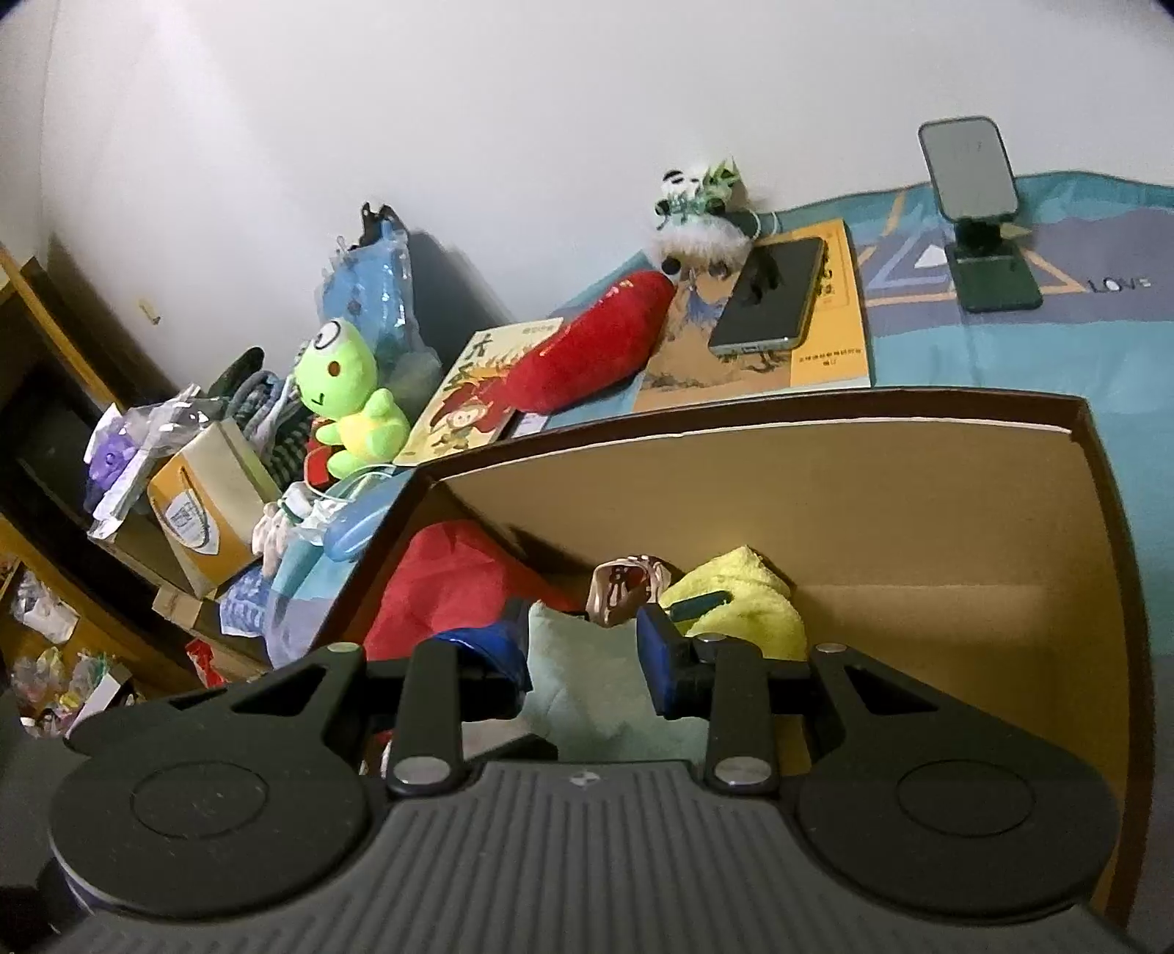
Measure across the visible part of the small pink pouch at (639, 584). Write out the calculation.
Physical span: about 4.6 cm
Endpoints: (586, 601), (671, 575)
Span in the image = sqrt((671 - 586)^2 + (601 - 575)^2) = 89 px
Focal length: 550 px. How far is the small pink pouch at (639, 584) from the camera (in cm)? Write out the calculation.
Distance = focal length * physical span / span in the image = 550 * 4.6 / 89 = 28.4 cm
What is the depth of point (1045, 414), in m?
0.135
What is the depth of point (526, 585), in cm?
26.8
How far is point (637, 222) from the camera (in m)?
0.555
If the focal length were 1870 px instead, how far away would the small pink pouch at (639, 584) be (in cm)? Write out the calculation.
Distance = focal length * physical span / span in the image = 1870 * 4.6 / 89 = 96.7 cm
